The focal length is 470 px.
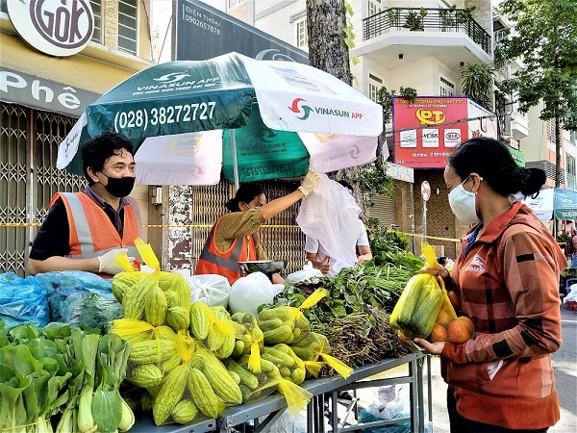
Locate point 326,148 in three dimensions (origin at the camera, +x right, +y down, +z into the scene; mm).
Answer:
(377, -673, 4625)

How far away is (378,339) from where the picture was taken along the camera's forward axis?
8.08ft

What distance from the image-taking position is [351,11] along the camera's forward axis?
19.2 ft

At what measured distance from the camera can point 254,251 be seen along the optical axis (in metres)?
3.79

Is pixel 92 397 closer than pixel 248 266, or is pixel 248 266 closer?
pixel 92 397

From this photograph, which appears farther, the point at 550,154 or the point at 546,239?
the point at 550,154

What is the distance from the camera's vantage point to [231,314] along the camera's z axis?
2.36m

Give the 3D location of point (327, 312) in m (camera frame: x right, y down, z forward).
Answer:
(0.21, 0.51, 2.46)

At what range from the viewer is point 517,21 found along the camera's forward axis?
18.8 meters

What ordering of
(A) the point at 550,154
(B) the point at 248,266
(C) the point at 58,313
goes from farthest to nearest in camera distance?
(A) the point at 550,154 > (B) the point at 248,266 > (C) the point at 58,313

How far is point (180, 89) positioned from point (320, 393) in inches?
83.4

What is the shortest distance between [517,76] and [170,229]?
1775 centimetres

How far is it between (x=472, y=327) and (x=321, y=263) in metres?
2.95

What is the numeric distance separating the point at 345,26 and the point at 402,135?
41.4 ft

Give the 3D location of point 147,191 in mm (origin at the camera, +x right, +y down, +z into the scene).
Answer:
(-2459, -445, 8133)

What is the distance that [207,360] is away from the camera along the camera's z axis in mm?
1695

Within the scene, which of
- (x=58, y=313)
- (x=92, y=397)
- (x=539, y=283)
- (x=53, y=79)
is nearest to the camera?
(x=92, y=397)

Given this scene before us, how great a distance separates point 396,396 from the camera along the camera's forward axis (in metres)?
3.60

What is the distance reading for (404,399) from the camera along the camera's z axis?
12.0 ft

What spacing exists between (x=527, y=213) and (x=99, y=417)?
5.68 feet

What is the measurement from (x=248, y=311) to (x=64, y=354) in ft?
3.27

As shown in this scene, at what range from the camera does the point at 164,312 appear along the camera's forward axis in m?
1.73

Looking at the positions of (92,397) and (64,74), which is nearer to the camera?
(92,397)
